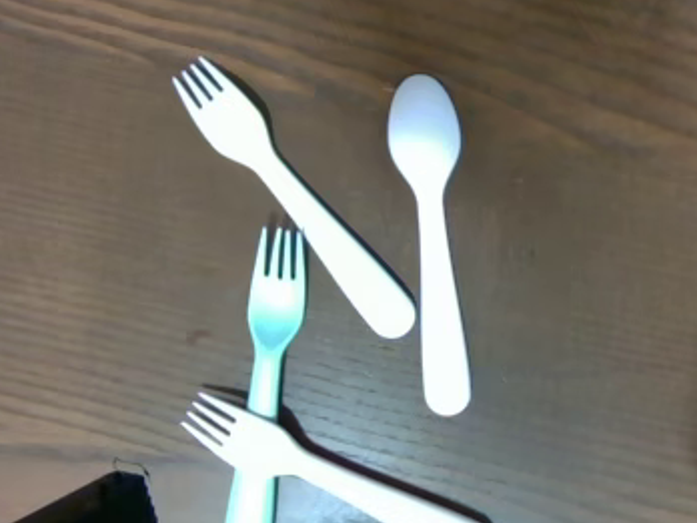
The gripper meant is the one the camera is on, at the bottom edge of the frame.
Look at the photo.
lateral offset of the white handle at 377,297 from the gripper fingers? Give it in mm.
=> For the white handle at 377,297: 33 mm to the left.
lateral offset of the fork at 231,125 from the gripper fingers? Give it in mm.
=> For the fork at 231,125: 100 mm to the left.
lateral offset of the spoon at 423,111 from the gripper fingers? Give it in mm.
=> For the spoon at 423,111: 11 mm to the left.
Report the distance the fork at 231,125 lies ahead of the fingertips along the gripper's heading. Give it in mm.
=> The fork at 231,125: 229 mm.
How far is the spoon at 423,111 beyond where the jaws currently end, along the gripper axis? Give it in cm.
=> 23.7 cm along the approach axis.
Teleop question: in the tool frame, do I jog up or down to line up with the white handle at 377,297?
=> For pointing at the white handle at 377,297, the required vertical shift in the gripper's frame is down.
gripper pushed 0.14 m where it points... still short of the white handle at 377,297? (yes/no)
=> Yes
